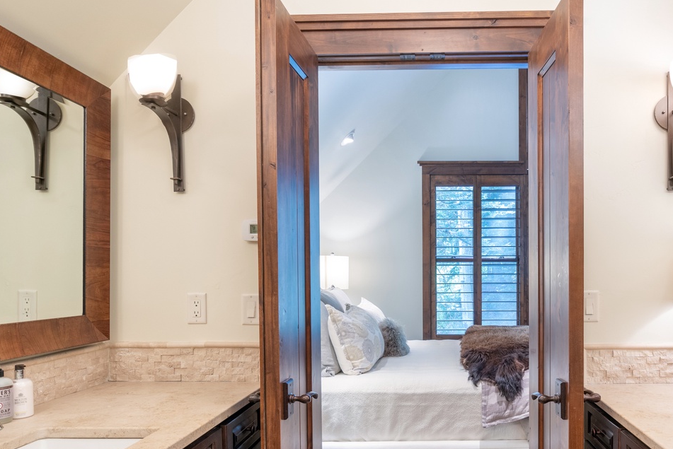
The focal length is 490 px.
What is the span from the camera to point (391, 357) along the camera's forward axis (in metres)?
3.32

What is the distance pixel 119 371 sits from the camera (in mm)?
2129

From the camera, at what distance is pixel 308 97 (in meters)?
1.78

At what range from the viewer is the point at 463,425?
8.21 ft

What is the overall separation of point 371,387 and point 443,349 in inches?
44.6

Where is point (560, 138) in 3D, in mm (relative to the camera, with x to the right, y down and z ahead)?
(663, -256, 1379)

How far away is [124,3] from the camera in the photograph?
205cm

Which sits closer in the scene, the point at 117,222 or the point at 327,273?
the point at 117,222

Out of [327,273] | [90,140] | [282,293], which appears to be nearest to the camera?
[282,293]

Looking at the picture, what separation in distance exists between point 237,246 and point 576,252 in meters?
1.35

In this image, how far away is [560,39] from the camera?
54.4 inches

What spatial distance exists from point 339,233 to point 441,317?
154 centimetres

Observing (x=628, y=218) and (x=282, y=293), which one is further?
(x=628, y=218)

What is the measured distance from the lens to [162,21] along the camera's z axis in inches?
87.0

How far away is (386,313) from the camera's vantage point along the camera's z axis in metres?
5.61

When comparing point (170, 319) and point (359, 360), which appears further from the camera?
point (359, 360)

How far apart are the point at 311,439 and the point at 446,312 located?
4012 mm

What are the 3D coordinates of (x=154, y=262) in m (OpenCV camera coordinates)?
(-0.71, 0.17, 2.17)

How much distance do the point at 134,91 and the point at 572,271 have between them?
1.81 metres

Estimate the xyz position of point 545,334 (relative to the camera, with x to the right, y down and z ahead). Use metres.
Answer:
(0.72, 0.37, 1.55)

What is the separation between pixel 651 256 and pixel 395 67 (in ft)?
4.11

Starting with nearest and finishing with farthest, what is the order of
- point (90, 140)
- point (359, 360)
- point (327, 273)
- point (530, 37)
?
point (530, 37) → point (90, 140) → point (359, 360) → point (327, 273)

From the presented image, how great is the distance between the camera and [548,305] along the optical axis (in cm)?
152
